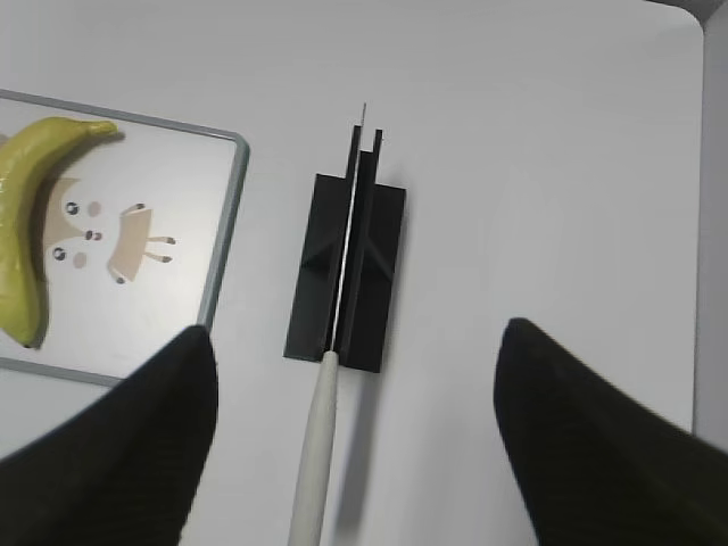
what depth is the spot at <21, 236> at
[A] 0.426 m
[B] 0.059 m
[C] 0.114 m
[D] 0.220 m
A
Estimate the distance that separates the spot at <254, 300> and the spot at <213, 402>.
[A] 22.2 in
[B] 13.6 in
B
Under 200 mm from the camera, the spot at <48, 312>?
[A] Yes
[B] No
B
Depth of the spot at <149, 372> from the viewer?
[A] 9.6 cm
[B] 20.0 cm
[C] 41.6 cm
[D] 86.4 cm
A
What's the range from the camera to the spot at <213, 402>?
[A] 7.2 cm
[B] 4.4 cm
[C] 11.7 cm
C
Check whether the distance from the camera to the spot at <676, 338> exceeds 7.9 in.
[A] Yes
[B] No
A
